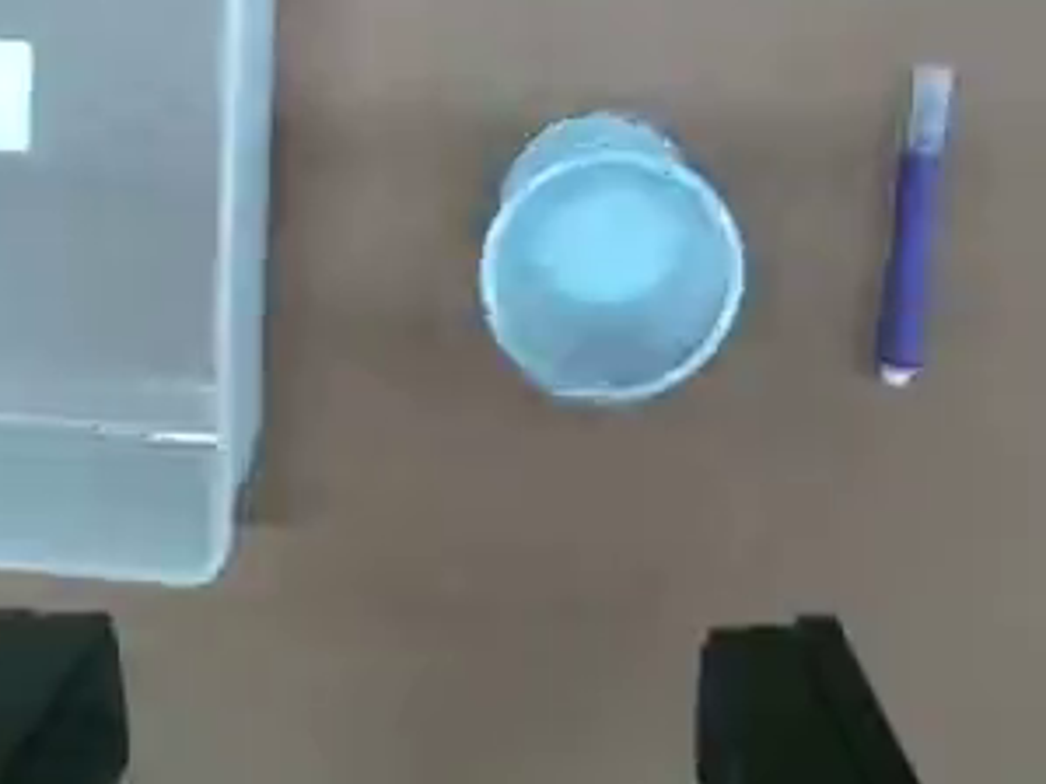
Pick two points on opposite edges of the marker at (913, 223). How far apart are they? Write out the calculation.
Real span ≈ 13.2 cm
Endpoints: (896, 386), (930, 69)
Span in pixels = √((930 - 896)² + (386 - 69)²) = 319 px
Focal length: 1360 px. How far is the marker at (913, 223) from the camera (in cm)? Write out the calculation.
Depth = focal length · real span / span in pixels = 1360 · 13.2 / 319 = 56.3 cm
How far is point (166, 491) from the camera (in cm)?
55.5
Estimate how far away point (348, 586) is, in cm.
60.5
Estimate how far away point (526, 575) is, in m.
0.603
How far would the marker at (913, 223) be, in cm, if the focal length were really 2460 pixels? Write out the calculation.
Depth = focal length · real span / span in pixels = 2460 · 13.2 / 319 = 101.8 cm
